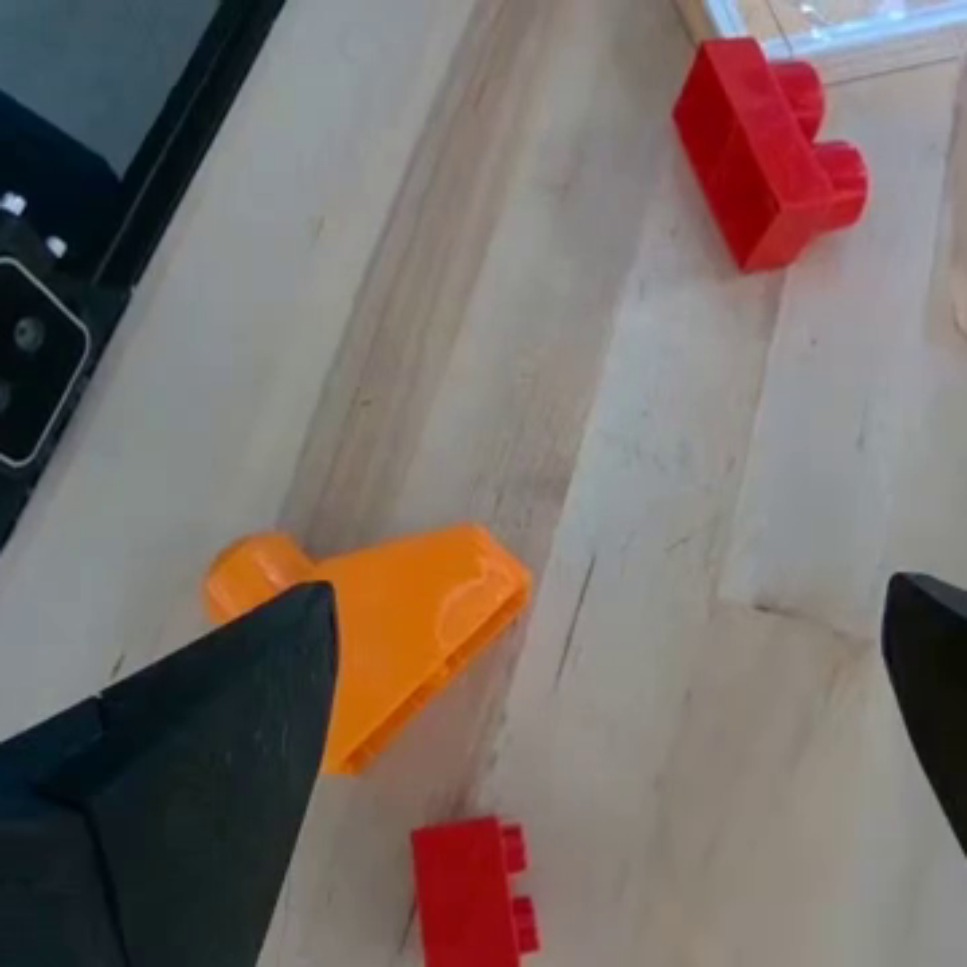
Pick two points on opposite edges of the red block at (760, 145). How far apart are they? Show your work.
Actual size ≈ 4.2 cm
Edge pixels: (699, 176), (824, 114)
Size in pixels = √((824 − 699)² + (176 − 114)²) = 140 px
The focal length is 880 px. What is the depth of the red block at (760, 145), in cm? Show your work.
Depth = focal length × actual size ÷ size in pixels = 880 × 4.2 ÷ 140 = 26.4 cm
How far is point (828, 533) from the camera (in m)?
0.244
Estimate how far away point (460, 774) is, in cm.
21.9
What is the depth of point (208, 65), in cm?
29.2
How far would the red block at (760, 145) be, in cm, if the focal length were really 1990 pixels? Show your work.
Depth = focal length × actual size ÷ size in pixels = 1990 × 4.2 ÷ 140 = 59.7 cm
